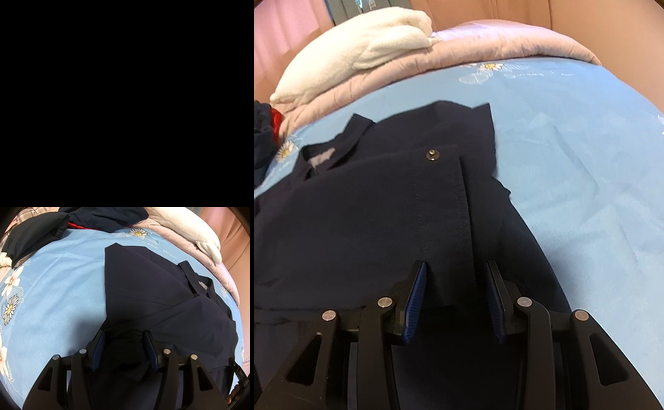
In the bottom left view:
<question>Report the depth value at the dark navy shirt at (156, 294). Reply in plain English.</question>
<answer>The depth of the dark navy shirt at (156, 294) is 0.126 m.</answer>
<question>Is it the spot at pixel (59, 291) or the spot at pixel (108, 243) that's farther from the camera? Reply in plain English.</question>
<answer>In terms of distance to the camera, between the spot at pixel (59, 291) and the spot at pixel (108, 243) the larger belongs to the spot at pixel (108, 243).</answer>
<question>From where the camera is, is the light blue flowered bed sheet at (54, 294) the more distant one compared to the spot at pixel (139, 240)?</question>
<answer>No.</answer>
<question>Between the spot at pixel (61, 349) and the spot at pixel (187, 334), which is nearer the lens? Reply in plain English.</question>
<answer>Looking at the spot at pixel (187, 334) and the spot at pixel (61, 349), the camera sits closer to the spot at pixel (61, 349).</answer>
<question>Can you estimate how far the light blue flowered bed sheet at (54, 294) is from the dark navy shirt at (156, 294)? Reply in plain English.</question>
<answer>As the crow flies, the dark navy shirt at (156, 294) to the light blue flowered bed sheet at (54, 294) is 0.159 m.</answer>
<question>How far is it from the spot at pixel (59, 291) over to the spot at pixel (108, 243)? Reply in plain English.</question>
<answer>The estimated distance from the spot at pixel (108, 243) to the spot at pixel (59, 291) is 0.189 m.</answer>
